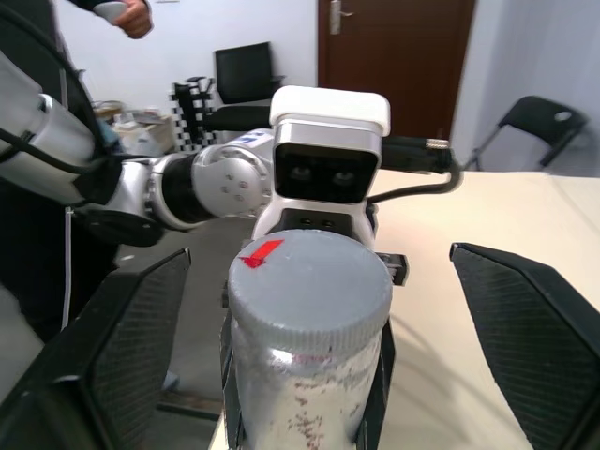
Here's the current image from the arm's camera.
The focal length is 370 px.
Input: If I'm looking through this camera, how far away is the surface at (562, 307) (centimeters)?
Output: ~6.4cm.
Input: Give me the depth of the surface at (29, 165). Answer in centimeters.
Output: ~24.6cm.
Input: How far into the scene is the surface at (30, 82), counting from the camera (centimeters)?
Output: ~24.7cm.
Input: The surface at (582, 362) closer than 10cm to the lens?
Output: Yes.
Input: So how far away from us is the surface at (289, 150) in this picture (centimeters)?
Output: ~14.2cm.
